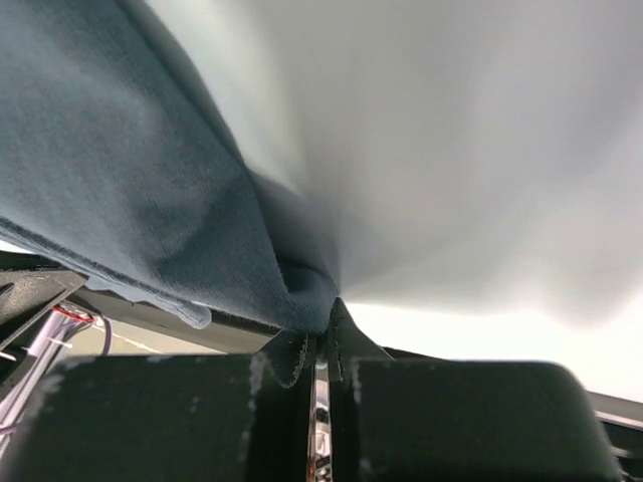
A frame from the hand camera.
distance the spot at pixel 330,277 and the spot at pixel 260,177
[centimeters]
approx 5.6 cm

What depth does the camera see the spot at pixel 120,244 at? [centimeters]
Around 10.8 cm.

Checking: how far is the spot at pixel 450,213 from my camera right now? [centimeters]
Its depth is about 8.5 cm.

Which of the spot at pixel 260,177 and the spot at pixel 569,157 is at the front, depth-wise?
Should be the spot at pixel 569,157.

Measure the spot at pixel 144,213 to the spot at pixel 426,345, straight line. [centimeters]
The distance is about 13.7 cm.

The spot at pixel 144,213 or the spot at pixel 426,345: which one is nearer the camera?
The spot at pixel 144,213 is nearer.

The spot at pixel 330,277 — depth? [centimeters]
Looks like 14.3 cm.

